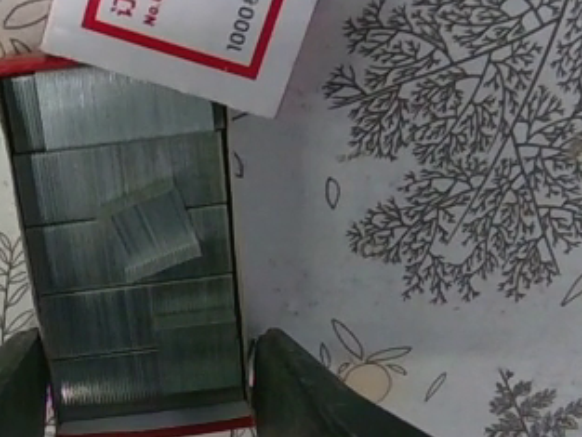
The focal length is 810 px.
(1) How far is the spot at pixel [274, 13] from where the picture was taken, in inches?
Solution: 4.7 in
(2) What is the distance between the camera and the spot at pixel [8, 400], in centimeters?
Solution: 10.4 cm
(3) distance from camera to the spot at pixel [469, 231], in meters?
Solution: 0.156 m
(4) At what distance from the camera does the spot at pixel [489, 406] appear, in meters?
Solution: 0.170 m
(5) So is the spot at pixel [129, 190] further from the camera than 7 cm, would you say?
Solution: yes
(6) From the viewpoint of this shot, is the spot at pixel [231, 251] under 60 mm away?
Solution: no
